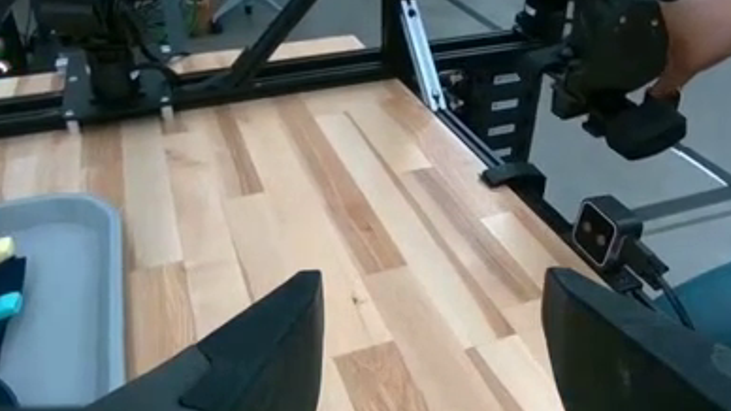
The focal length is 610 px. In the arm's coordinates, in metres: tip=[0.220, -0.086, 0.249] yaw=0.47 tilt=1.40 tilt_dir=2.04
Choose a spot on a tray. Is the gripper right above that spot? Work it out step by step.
Tray: at (63, 370)
Spot straight below the gripper: below the image
Offset right in the image ≈ -0.229 m
Offset up in the image ≈ 0.216 m
Image right, in the arm's axes = (cos(yaw), sin(yaw)) = (cos(0.47), sin(0.47)) = (0.892, 0.453)
Image up, in the arm's axes = (-sin(yaw), cos(yaw)) = (-0.453, 0.892)
Move = offset right × image right + offset up × image up = -0.229 × (0.892, 0.453) + 0.216 × (-0.453, 0.892) = (-0.302, 0.089) m
New position = tip + move = (0.220, -0.086) + (-0.302, 0.089) = (-0.082, 0.003) m
Distance to move = √((-0.302)² + 0.089²) = 0.315 m
Lined up (within 0.02 m)? 0.315 ≥ 0.02, so no
